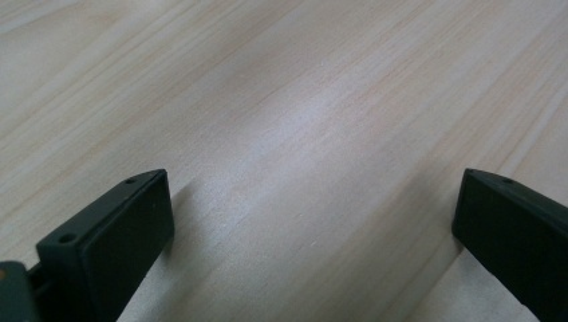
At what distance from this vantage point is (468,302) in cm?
8.9

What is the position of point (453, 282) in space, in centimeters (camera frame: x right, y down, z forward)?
(5.4, 3.8, 9.0)

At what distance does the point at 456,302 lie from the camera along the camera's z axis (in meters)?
0.089

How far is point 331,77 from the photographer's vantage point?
0.115m

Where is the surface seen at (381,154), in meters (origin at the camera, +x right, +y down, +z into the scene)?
(0.035, -0.002, 0.104)

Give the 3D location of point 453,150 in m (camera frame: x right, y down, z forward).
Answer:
(0.062, -0.004, 0.105)

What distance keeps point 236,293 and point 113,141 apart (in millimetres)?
70

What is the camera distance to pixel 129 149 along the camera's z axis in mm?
105

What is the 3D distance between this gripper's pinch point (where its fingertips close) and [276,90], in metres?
0.036

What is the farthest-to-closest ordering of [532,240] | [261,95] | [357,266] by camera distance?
[261,95]
[357,266]
[532,240]

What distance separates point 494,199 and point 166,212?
3.38 inches

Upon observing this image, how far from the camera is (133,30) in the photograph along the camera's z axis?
12.3 cm

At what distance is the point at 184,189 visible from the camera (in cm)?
10.0

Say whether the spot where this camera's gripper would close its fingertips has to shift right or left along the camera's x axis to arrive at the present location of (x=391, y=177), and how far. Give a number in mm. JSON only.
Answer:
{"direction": "right", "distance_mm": 28}

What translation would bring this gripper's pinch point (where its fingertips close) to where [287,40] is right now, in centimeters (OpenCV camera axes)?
(-0.9, -5.7, 0.9)

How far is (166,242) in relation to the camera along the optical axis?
3.55 inches

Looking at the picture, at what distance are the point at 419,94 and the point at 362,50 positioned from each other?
0.097 feet

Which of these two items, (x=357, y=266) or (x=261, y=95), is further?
(x=261, y=95)

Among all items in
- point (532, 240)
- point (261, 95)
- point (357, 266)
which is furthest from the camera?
point (261, 95)

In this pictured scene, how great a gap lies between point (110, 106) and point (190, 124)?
33mm

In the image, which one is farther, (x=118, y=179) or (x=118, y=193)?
(x=118, y=179)

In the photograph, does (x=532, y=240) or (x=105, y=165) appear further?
(x=105, y=165)

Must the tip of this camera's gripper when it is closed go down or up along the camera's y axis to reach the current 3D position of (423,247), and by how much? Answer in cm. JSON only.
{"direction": "down", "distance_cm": 2.2}

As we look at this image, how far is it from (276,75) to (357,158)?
0.045 meters

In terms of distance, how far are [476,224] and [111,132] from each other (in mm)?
122

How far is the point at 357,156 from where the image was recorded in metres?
0.104

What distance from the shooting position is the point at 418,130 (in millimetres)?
108
